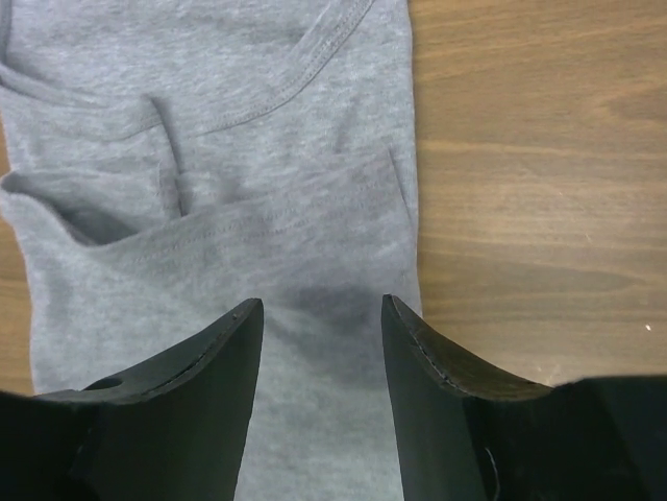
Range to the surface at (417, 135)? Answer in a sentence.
The distance between the camera and the surface at (417, 135) comes out to 7.1 in.
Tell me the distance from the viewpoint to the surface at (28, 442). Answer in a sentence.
The camera depth at the surface at (28, 442) is 1.6 in.
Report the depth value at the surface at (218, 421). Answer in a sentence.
Looking through the camera, the surface at (218, 421) is about 3.6 in away.
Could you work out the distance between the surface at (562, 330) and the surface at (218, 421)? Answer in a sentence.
A string stretched from the surface at (562, 330) to the surface at (218, 421) would measure 5.9 in.
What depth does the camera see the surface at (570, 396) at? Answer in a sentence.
Along the camera's viewing axis, the surface at (570, 396) is 1.4 in out.
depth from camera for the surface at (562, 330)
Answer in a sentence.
The camera is separated from the surface at (562, 330) by 6.9 in.
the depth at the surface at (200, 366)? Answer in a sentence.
From the viewpoint of this photo, the surface at (200, 366) is 3.3 in away.
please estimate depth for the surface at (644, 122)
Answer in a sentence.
Looking through the camera, the surface at (644, 122) is about 6.5 in away.
